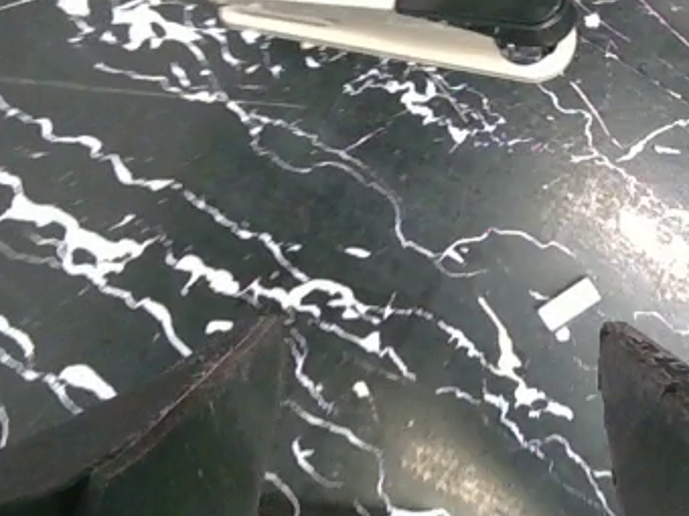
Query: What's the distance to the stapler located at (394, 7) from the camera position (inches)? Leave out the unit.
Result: 11.5
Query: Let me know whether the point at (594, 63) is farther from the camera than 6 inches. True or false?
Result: True.
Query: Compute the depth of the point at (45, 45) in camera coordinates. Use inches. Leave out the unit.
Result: 14.5
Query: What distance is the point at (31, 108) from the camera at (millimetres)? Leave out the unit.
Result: 371
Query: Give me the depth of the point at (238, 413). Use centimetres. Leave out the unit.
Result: 12.5
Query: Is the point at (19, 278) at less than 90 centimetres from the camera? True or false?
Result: True.
